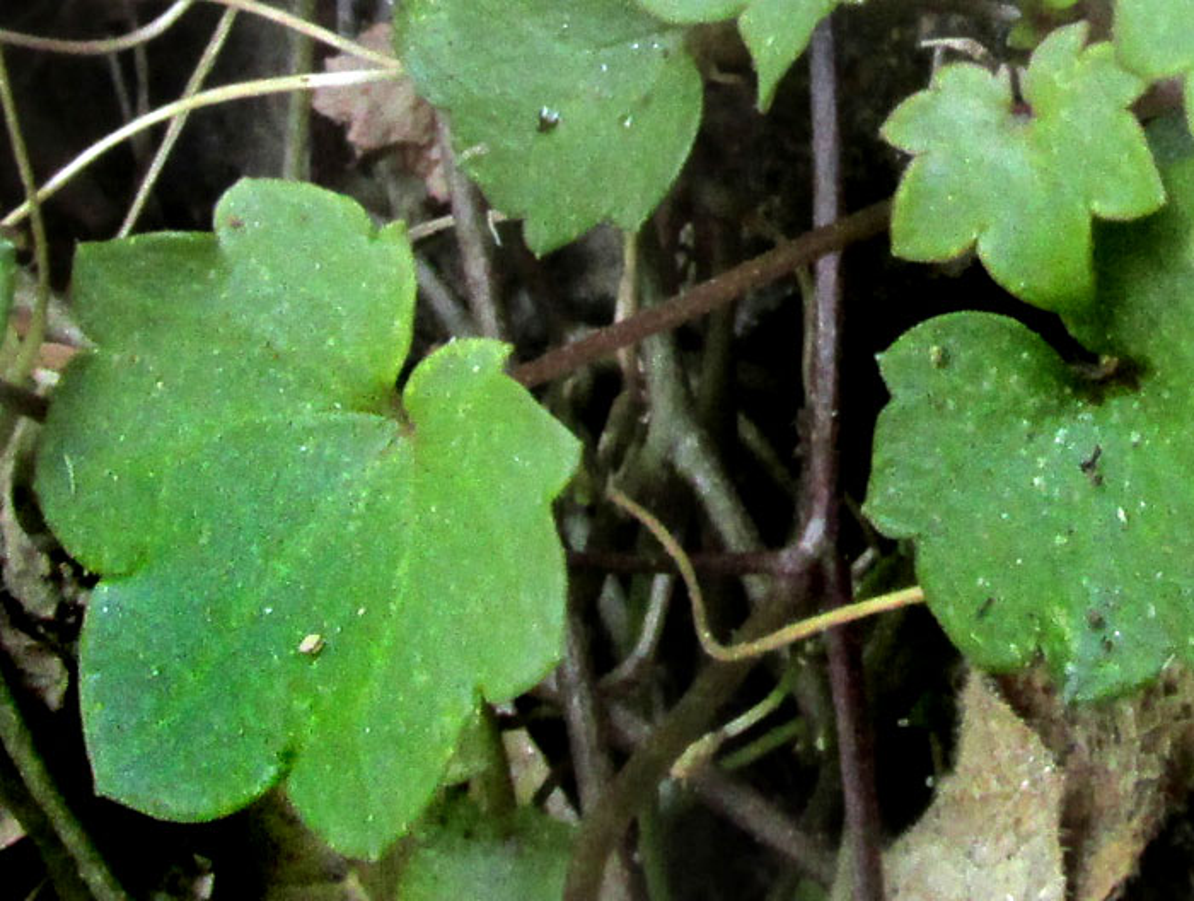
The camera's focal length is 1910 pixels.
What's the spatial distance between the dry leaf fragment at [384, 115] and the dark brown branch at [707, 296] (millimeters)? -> 24
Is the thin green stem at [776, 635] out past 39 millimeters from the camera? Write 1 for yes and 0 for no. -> 1
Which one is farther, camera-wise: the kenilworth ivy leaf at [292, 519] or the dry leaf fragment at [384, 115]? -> dry leaf fragment
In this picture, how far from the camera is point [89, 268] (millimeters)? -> 82
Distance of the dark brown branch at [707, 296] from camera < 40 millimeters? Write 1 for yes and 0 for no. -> 0
